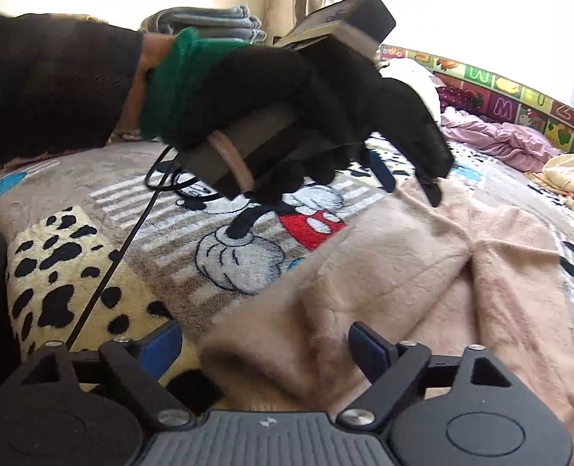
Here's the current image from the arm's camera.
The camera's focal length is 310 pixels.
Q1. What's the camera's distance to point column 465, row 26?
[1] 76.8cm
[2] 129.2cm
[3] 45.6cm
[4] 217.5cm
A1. 2

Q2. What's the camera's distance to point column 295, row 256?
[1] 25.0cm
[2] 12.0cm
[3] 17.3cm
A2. 1

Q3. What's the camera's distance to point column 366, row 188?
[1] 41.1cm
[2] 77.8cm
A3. 1

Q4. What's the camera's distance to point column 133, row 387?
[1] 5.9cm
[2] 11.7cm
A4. 1

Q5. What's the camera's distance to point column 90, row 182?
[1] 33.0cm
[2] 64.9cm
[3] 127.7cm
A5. 1

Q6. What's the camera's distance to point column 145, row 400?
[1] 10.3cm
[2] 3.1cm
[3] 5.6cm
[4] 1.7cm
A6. 3

